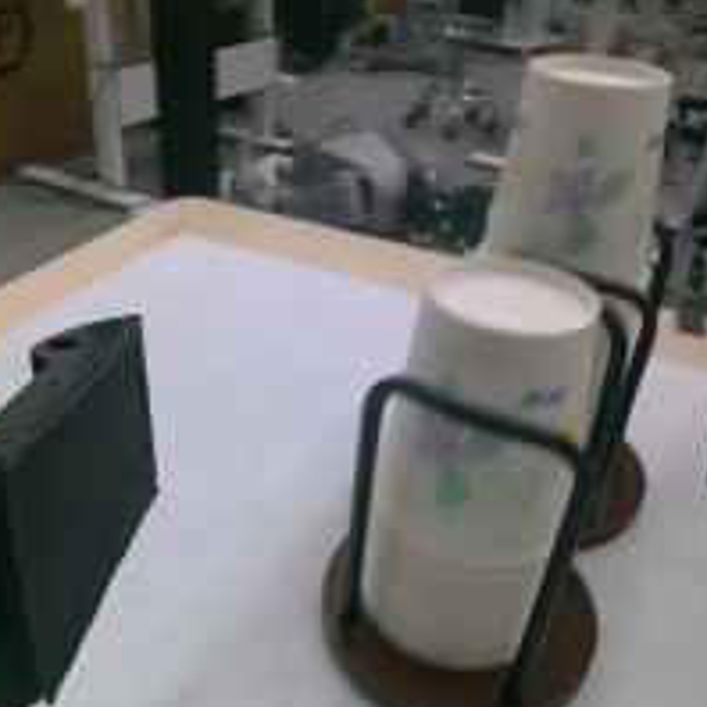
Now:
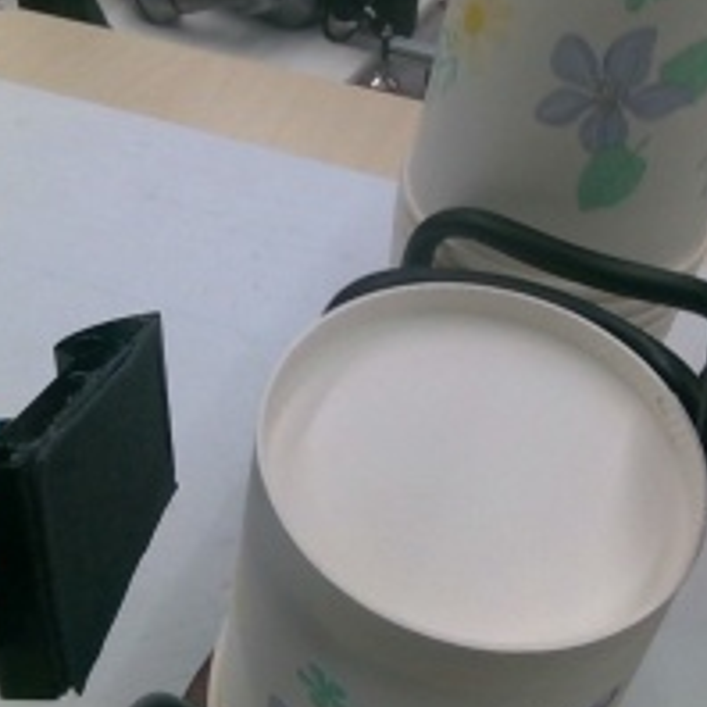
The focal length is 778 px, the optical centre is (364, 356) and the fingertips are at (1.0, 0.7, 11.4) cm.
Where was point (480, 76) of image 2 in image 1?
[518, 192]
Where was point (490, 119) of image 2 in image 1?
[524, 211]
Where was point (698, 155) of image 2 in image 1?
[624, 229]
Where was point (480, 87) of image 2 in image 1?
[519, 197]
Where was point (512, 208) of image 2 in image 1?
[537, 252]
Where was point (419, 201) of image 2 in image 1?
[490, 256]
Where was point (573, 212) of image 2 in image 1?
[565, 254]
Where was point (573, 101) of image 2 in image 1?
[560, 200]
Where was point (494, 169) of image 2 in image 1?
[526, 234]
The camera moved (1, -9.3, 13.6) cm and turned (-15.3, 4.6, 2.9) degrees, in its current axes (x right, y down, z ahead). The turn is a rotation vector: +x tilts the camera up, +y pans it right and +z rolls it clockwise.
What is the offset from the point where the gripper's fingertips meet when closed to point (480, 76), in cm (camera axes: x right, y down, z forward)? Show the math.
Same point in image 1: (518, 192)
Lens distortion: small
Corrected for the turn = (518, 192) rotated by (15.3, -4.6, -2.9) degrees = (451, -47)
Shift in y = -47 - 76 = -123 px
Pixels from centre = -47 - 356 = -403 px
Depth = (focal length * move down - pixels from centre * move ahead) / shift = (778 * (-9.3) - (-403) * 13.6) / (-123) = (-7235.4 - (-5480.8)) / (-123) = -1754.6 / (-123) = 14.3 cm
Right of the camera = (x - centre x) * depth / focal length = (480 - 364) * 14.3 / 778 = 2.1 cm
Down from the camera = (y - centre y) * depth / focal length = (76 - 356) * 14.3 / 778 = -5.1 cm
From the fingertips = (right, down, depth) - fingertips = (2.1, -5.1, 14.3) - (1.0, 0.7, 11.4) = (1.1, -5.8, 2.9) cm
Between the fingers? no
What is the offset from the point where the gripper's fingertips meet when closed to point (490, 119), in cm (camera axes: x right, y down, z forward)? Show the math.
Same point in image 1: (524, 211)
Lens distortion: small
Corrected for the turn = (524, 211) rotated by (15.3, -4.6, -2.9) degrees = (458, -25)
Shift in y = -25 - 119 = -144 px
Pixels from centre = -25 - 356 = -381 px
Depth = (focal length * move down - pixels from centre * move ahead) / shift = (778 * (-9.3) - (-381) * 13.6) / (-144) = (-7235.4 - (-5181.6)) / (-144) = -2053.8 / (-144) = 14.3 cm
Right of the camera = (x - centre x) * depth / focal length = (490 - 364) * 14.3 / 778 = 2.3 cm
Down from the camera = (y - centre y) * depth / focal length = (119 - 356) * 14.3 / 778 = -4.4 cm
From the fingertips = (right, down, depth) - fingertips = (2.3, -4.4, 14.3) - (1.0, 0.7, 11.4) = (1.3, -5.1, 2.9) cm
Between the fingers? no
